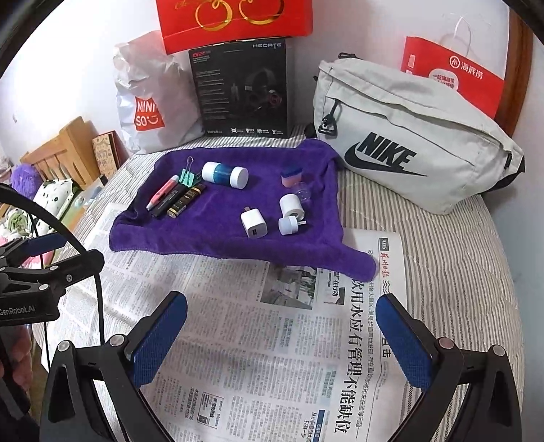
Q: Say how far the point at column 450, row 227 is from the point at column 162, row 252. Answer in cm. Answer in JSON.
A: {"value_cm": 46.9}
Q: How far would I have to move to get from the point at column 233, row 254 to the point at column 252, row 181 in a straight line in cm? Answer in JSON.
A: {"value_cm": 14.9}
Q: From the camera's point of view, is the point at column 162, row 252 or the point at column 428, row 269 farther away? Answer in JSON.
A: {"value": "point at column 162, row 252"}
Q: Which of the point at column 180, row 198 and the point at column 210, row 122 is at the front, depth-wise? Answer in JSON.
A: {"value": "point at column 180, row 198"}
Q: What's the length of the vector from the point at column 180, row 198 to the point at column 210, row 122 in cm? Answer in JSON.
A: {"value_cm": 24.2}
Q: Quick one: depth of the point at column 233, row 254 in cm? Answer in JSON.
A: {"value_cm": 28.1}
